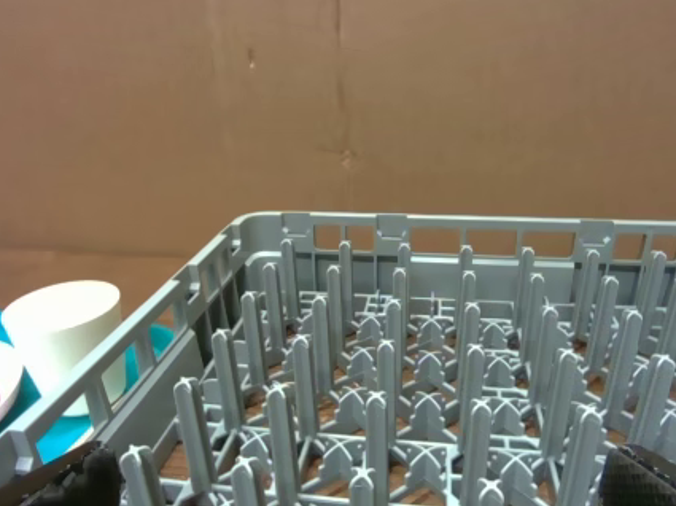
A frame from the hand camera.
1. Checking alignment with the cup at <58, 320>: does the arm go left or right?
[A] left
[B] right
[A] left
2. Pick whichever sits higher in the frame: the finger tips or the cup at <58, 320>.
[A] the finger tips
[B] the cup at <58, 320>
[B] the cup at <58, 320>
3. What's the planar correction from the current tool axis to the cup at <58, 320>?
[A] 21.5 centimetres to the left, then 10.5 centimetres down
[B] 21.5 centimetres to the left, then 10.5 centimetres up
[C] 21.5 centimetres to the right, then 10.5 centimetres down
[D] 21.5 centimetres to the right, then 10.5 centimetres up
[A] 21.5 centimetres to the left, then 10.5 centimetres down
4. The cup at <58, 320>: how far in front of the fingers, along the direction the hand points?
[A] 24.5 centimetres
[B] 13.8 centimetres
[A] 24.5 centimetres
